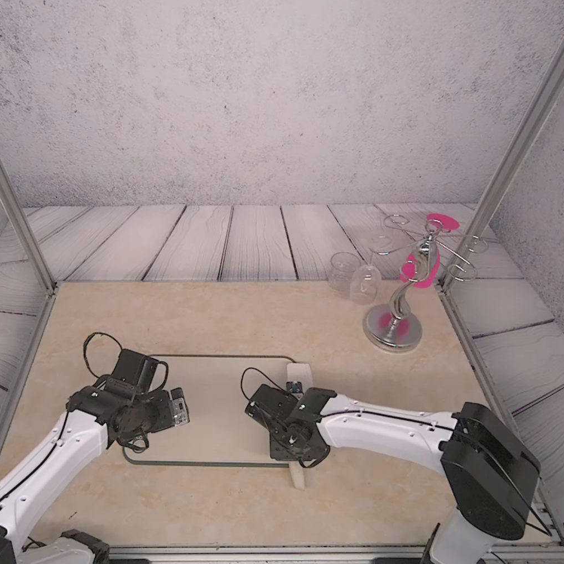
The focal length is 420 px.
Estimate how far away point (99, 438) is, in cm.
55.2
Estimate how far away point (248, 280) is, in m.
1.273
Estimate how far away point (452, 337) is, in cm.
111.2
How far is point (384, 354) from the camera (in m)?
1.076
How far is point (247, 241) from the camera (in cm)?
116.3
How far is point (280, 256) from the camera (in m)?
1.201
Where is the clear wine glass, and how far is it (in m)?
(365, 281), 1.032 m
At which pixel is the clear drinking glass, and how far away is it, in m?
(341, 264), 1.219 m
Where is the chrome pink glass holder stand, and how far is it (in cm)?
(386, 328), 111.8 cm
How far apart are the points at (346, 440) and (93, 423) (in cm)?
34.5
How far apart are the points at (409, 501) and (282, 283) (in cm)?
64.8
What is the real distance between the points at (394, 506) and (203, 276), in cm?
76.9
